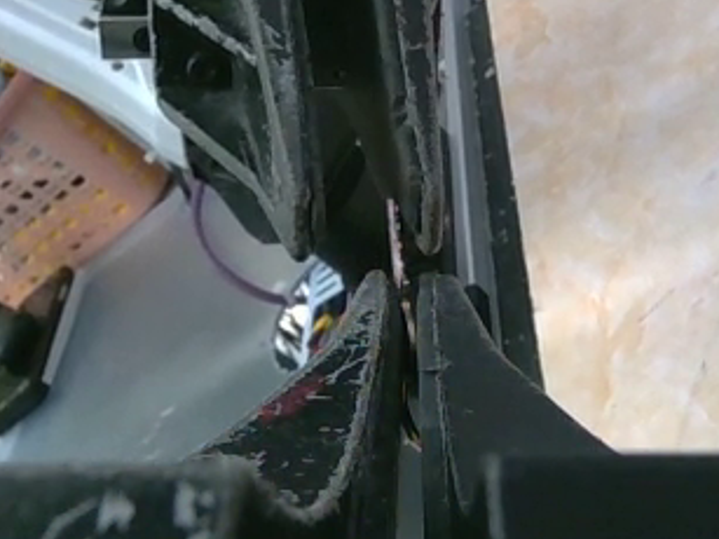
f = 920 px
far object point (x=375, y=287) vs point (x=249, y=383) ... Point (x=249, y=383)
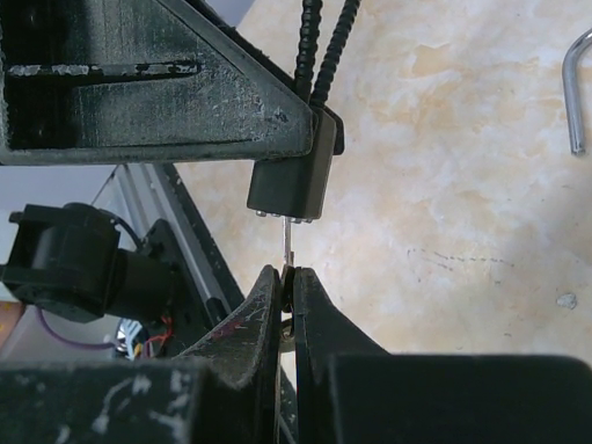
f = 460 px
far object point (x=65, y=253) vs point (x=531, y=51) ... Point (x=65, y=253)
